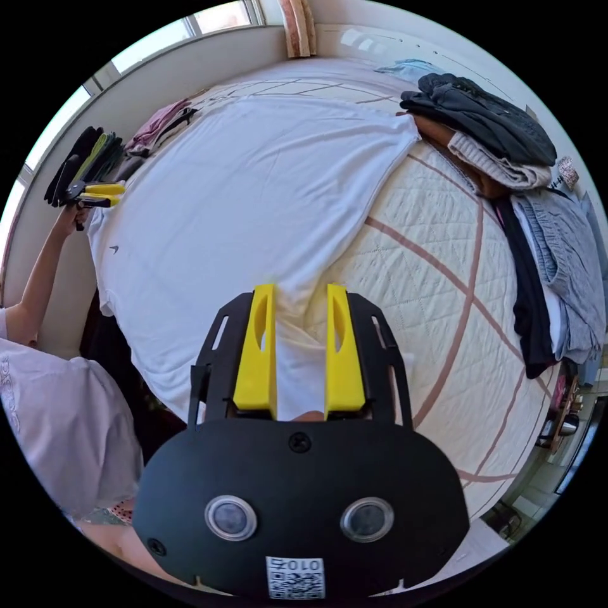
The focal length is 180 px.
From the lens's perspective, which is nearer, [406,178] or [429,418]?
[429,418]

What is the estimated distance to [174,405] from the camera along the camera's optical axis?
17.1 cm

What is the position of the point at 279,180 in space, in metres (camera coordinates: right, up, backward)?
(-0.033, 0.167, -0.193)

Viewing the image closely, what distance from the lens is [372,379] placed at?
0.066 m

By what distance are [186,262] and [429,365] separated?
292 mm

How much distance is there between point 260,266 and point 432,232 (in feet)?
0.684

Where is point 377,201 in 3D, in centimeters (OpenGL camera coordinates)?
(8.8, 13.2, -18.2)

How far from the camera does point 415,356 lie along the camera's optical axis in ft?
0.491

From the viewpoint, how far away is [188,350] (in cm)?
16.8

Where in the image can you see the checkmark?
[114, 249]

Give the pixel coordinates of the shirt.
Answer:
(254, 183)

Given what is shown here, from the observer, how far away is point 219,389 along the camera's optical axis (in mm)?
63

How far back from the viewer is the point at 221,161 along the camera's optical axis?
0.690 feet

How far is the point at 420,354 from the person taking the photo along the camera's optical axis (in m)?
0.150

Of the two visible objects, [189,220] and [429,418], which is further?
[189,220]

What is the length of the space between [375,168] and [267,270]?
0.687 ft

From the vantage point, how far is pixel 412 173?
7.48 inches

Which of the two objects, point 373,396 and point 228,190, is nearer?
point 373,396

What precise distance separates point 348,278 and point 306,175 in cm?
15.2
